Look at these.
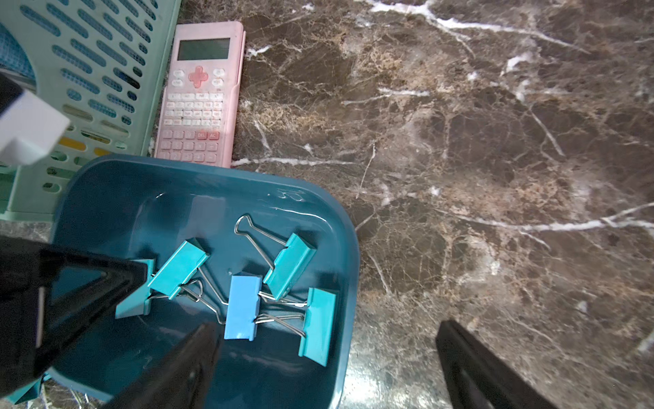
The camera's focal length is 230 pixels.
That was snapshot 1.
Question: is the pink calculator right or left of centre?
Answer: left

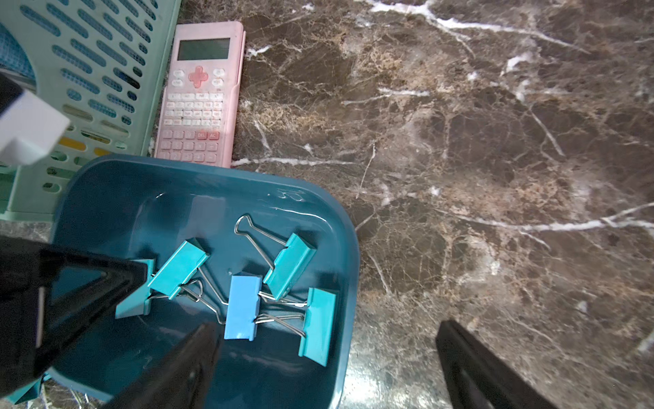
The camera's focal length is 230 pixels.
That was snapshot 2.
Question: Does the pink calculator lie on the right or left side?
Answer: left

